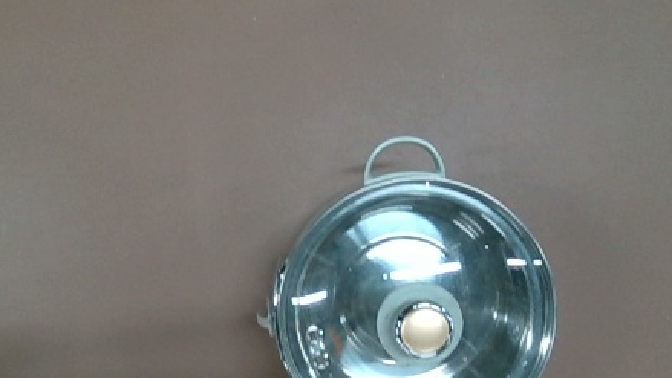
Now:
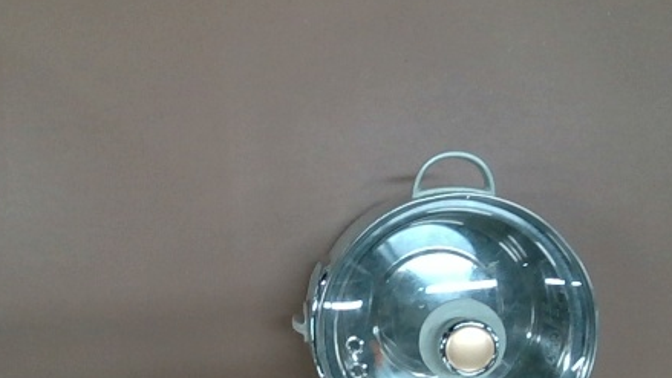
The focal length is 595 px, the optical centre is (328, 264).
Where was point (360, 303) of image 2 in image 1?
[324, 294]
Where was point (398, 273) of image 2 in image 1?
[360, 261]
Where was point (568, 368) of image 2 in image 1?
[531, 345]
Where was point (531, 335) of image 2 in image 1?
[498, 316]
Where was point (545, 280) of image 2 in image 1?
[507, 261]
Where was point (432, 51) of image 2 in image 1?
[381, 40]
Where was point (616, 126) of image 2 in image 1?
[569, 102]
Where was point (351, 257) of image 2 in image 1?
[307, 247]
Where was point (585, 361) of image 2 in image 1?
[546, 338]
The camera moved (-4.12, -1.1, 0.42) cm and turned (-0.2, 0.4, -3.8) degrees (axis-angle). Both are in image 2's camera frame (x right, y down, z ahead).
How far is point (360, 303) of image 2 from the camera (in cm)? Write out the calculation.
Match in image 1: (324, 294)
Lens distortion: small
With the camera's turn undone = (324, 294) rotated by (0.2, -0.4, 3.8) degrees = (318, 291)
Parallax in x = 318 − 360 = -42 px
Pixels from centre = 318 − 328 = -10 px
Depth = (focal length × move right − pixels from centre × move ahead) ÷ parallax = (595 × (-4.12) − (-10) × 0.42) ÷ (-42) = (-2451.4 − (-4.2)) ÷ (-42) = -2447.2 ÷ (-42) = 58.3 cm
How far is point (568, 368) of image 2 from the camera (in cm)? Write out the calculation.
Match in image 1: (531, 345)
Lens distortion: small
With the camera's turn undone = (531, 345) rotated by (0.2, -0.4, 3.8) degrees = (521, 356)
Parallax in x = 521 − 568 = -47 px
Pixels from centre = 521 − 328 = 193 px
Depth = (focal length × move right − pixels from centre × move ahead) ÷ parallax = (595 × (-4.12) − 193 × 0.42) ÷ (-47) = (-2451.4 − 81.06) ÷ (-47) = -2532.46 ÷ (-47) = 53.9 cm
